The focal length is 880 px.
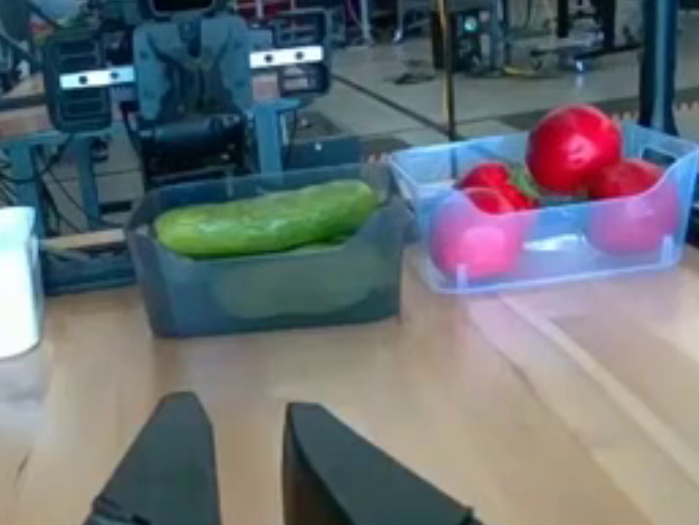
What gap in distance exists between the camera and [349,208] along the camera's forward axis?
2.100 feet

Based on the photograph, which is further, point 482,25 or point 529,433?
point 482,25

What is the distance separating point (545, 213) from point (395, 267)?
109 millimetres

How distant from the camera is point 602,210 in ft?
2.155

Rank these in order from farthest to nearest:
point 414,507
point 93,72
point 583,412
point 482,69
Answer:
point 482,69, point 93,72, point 583,412, point 414,507

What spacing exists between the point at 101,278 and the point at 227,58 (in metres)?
0.259

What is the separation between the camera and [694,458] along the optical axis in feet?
1.468

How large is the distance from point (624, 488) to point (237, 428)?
0.196 m

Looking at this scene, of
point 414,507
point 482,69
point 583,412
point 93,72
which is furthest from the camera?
point 482,69

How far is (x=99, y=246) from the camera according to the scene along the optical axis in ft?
2.612

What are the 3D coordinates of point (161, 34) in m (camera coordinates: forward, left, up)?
(0.550, 0.119, 0.144)

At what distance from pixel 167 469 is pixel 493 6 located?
4.626m

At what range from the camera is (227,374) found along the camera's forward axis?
556 millimetres

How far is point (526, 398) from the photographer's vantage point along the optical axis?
50.8cm

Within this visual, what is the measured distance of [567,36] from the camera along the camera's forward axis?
4.596 meters

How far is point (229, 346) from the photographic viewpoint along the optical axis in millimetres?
597

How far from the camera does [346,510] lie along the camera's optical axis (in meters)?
0.079

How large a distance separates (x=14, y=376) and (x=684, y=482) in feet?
1.305

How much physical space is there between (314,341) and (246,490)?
17.5 cm

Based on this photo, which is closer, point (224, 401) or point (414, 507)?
point (414, 507)

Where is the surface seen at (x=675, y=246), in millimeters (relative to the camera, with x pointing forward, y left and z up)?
(687, -226, 10)

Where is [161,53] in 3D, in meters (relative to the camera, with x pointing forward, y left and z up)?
(0.550, 0.119, 0.132)

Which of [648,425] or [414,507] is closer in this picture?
[414,507]
